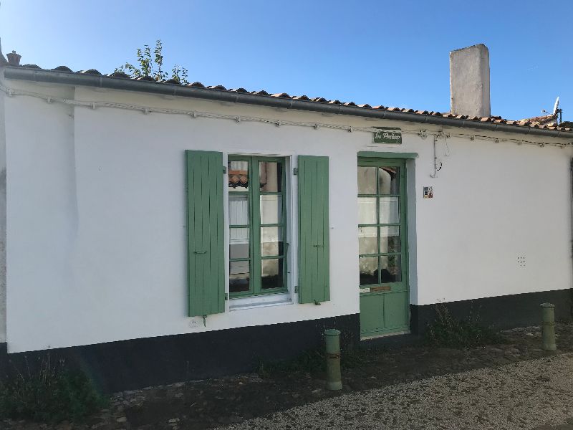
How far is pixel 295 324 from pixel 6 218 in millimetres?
3187

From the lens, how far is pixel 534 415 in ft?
12.8

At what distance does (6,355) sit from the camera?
3877 mm

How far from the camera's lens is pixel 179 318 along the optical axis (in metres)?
4.51

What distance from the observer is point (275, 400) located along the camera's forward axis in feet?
13.8

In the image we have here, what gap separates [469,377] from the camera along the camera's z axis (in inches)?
188

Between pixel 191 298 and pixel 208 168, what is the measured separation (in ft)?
4.59

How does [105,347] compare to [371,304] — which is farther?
[371,304]

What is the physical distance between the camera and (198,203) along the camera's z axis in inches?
178

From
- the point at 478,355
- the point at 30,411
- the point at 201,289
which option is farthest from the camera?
the point at 478,355

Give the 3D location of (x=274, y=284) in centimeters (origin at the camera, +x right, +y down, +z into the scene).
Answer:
(-14, 85, 516)

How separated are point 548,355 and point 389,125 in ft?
11.8

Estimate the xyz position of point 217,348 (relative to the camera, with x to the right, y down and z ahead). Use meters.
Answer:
(-0.76, 1.48, 4.70)

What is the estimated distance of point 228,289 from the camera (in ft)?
15.6

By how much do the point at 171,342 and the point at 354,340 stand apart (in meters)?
2.29

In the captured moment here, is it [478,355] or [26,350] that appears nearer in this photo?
[26,350]

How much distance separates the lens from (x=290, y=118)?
16.5 ft

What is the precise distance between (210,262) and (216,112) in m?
1.64

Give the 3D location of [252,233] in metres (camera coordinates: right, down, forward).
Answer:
(-0.40, 0.21, 4.97)

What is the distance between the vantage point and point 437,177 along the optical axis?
5992 millimetres

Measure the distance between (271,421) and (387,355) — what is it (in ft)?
7.08

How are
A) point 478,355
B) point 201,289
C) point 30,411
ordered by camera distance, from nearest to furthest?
point 30,411 → point 201,289 → point 478,355

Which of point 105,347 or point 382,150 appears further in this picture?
point 382,150
